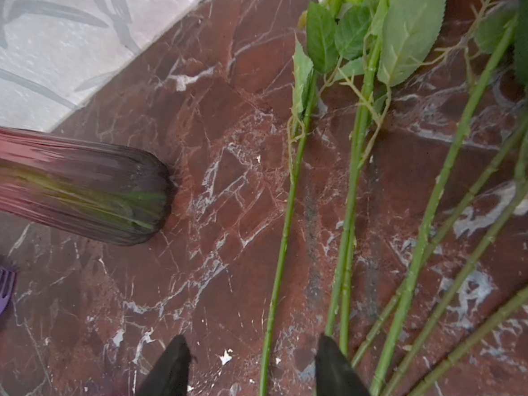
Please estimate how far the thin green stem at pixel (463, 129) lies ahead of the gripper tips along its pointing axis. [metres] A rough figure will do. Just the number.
0.10
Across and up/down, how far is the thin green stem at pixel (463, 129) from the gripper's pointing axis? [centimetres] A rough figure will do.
right: 12; up: 3
